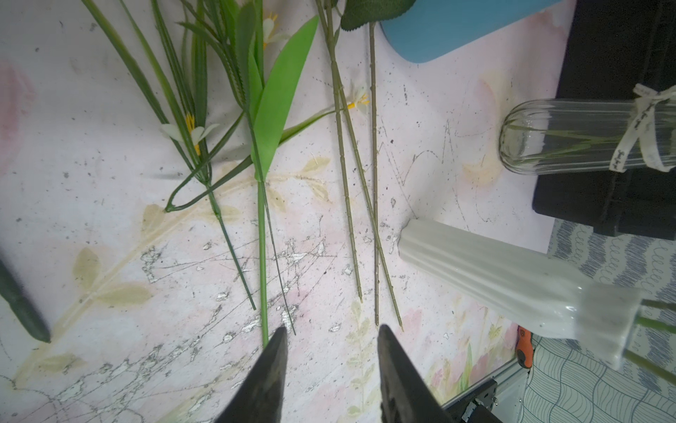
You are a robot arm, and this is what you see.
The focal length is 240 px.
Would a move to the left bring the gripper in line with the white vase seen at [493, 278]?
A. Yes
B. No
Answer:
B
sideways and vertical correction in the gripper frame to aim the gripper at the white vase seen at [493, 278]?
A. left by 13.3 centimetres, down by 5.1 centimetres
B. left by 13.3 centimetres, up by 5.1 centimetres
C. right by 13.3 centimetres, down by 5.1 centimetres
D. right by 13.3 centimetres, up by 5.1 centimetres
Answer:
C
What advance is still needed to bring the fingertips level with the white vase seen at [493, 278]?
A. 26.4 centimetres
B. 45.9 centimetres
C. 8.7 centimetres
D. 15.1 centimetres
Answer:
C
